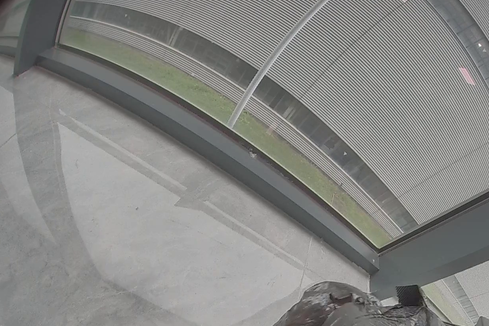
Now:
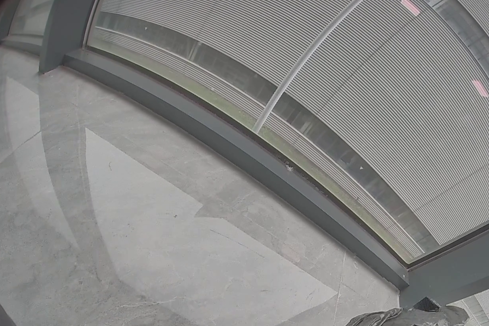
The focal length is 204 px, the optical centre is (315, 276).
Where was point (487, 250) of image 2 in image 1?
[457, 235]
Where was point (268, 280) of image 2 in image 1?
[227, 267]
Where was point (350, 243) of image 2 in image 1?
[316, 228]
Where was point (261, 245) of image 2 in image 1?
[221, 233]
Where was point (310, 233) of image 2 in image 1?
[274, 220]
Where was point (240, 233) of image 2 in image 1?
[200, 221]
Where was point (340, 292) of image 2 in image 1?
[305, 277]
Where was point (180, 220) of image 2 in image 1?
[141, 212]
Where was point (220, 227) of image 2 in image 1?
[180, 216]
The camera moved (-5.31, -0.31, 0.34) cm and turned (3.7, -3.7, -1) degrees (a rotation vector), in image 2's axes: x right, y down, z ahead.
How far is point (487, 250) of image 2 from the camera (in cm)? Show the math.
In image 1: (457, 235)
Lens distortion: too large to triangulate
Depth ≈ 44.8 cm
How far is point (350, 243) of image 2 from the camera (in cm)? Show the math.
In image 1: (316, 228)
Lens distortion: small
Without the rotation = (316, 228) rotated by (-3.7, 3.7, 1) degrees = (330, 242)
Parallax in x = 330 - 350 = -20 px
Pixels from centre = 330 - 315 = 15 px
Depth = (focal length × move right - pixels from centre × move ahead) / parallax = (204 × (-5.31) - 15 × 0.34) / (-20) = (-1083.24 - 5.1) / (-20) = -1088.34 / (-20) = 54.4 cm
